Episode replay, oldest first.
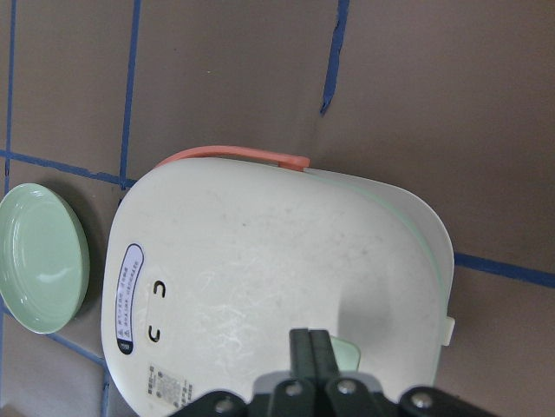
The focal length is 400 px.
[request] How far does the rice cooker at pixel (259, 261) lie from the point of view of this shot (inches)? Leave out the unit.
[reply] 7.1
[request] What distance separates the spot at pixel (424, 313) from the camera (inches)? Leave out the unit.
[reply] 6.4
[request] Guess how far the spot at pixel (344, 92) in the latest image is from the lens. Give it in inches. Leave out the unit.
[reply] 13.6
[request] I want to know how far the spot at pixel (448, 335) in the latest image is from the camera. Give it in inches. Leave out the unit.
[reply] 9.7
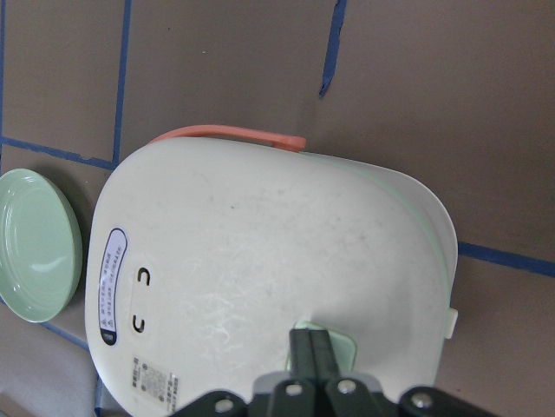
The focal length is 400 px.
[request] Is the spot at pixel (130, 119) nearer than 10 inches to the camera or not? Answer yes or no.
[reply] No
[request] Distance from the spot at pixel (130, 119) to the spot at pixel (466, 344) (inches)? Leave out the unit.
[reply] 15.6
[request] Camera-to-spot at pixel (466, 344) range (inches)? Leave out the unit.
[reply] 12.0
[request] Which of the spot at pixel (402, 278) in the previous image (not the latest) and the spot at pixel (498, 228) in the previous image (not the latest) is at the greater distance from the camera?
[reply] spot at pixel (498, 228) in the previous image (not the latest)
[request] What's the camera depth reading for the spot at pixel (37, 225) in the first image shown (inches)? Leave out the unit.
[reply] 21.7
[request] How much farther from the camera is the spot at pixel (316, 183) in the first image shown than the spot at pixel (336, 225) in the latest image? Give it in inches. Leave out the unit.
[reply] 1.3
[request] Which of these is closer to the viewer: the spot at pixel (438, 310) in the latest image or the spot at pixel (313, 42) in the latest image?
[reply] spot at pixel (438, 310) in the latest image
